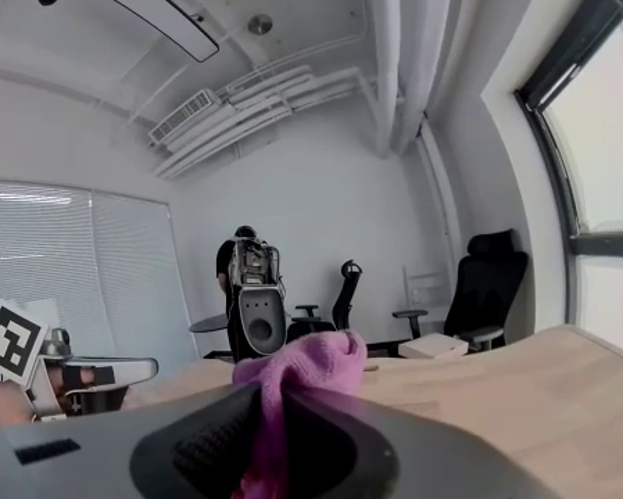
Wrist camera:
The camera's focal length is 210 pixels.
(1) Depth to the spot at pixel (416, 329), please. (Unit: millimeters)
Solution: About 1301 mm.
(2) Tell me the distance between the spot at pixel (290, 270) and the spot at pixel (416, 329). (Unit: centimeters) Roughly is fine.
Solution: About 146 cm.
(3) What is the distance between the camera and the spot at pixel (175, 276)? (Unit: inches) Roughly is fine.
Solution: About 96 in.
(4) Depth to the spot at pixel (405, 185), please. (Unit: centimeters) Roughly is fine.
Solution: About 213 cm.
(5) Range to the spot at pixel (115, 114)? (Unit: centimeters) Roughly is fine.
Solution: About 188 cm.
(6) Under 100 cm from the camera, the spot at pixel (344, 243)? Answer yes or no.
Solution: No.
